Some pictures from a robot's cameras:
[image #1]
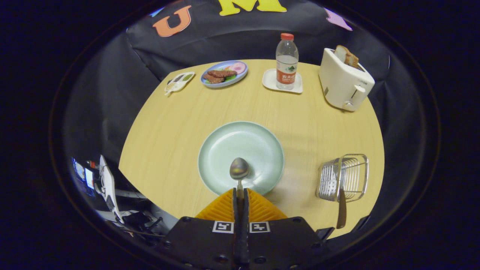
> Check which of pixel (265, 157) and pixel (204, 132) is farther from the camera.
pixel (204, 132)
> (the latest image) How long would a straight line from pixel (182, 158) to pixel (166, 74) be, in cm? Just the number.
93.0
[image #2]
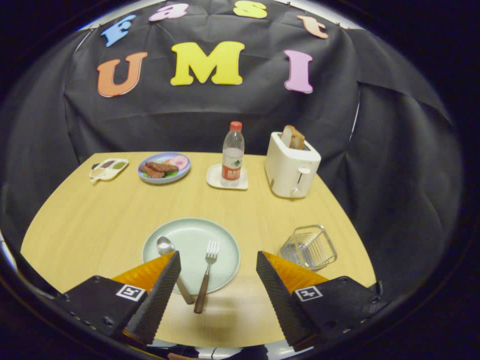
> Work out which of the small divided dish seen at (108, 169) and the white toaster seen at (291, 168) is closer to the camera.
white toaster
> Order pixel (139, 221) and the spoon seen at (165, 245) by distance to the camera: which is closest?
spoon seen at (165, 245)
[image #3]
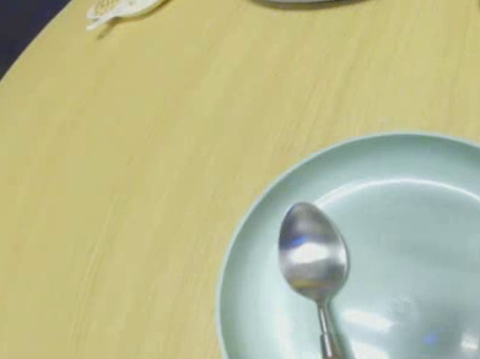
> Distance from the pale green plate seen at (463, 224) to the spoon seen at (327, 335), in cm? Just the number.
10.4
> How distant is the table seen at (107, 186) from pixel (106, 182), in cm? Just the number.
0.6
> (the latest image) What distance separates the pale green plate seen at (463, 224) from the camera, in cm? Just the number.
19.3
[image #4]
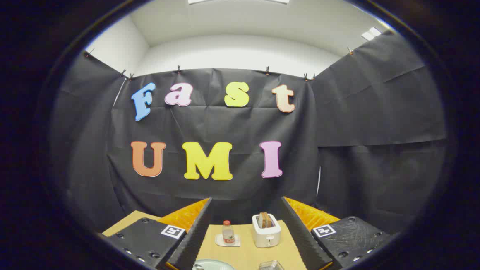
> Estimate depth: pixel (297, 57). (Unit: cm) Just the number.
119.7
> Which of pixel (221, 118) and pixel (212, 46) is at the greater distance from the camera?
pixel (212, 46)
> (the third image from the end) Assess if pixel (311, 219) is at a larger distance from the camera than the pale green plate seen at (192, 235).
yep
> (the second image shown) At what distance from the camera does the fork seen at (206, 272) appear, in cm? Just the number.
25.7
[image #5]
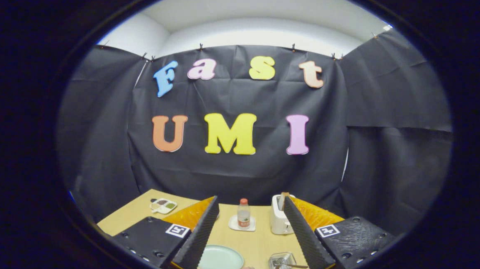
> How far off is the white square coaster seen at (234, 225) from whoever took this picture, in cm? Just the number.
52.0
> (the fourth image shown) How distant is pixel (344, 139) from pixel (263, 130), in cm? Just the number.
60.3
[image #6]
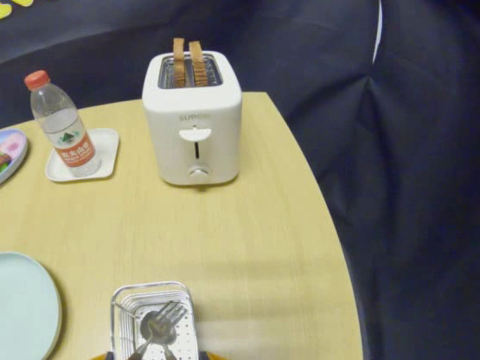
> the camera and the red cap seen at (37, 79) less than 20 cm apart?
nope
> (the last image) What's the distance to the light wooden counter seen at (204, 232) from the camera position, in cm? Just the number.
37.2
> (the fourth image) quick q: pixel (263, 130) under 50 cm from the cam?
nope
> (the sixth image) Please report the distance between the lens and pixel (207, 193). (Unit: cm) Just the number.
42.2
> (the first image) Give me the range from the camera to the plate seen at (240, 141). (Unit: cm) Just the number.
30.3
